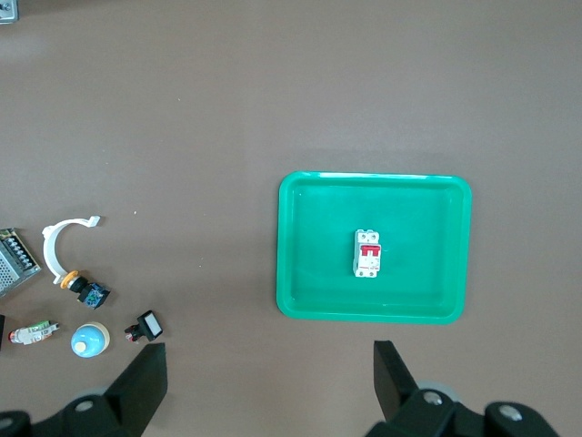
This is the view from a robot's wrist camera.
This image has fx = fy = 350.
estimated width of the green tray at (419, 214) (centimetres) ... 33.2
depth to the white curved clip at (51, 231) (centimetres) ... 65.4
